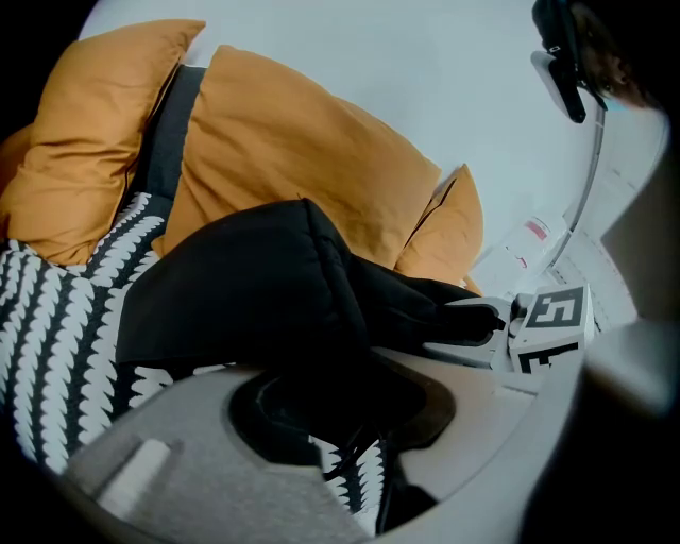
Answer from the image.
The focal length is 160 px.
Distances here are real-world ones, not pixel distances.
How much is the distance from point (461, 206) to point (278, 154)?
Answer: 55.3 cm
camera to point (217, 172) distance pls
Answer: 16.0 cm
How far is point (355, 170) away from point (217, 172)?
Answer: 19.3 cm
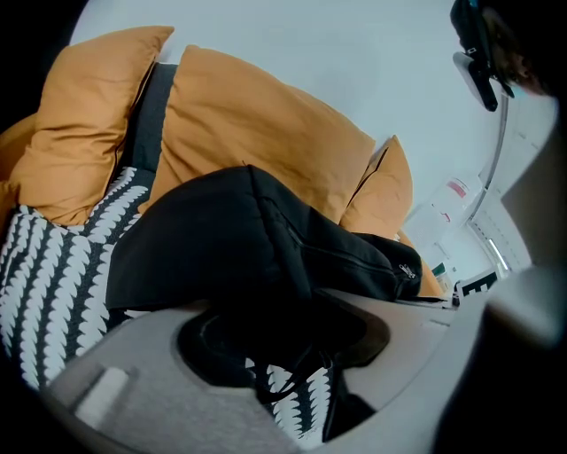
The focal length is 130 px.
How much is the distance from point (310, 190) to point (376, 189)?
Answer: 33.5 cm
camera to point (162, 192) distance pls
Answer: 18.6 cm
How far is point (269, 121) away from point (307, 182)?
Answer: 12.9 cm
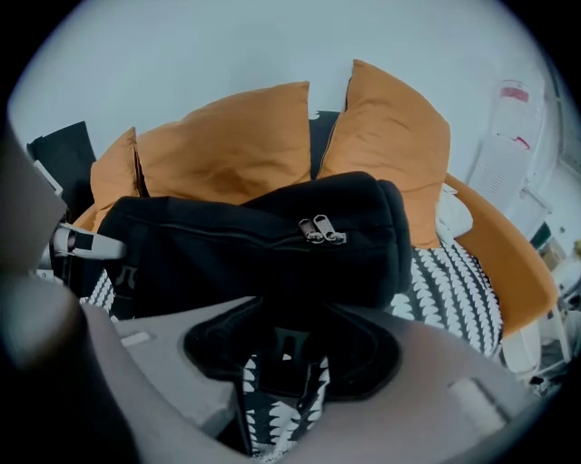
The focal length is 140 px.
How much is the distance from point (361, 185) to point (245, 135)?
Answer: 25.5 cm
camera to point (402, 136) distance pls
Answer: 24.1 cm
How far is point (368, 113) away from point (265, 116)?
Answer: 24.5 cm
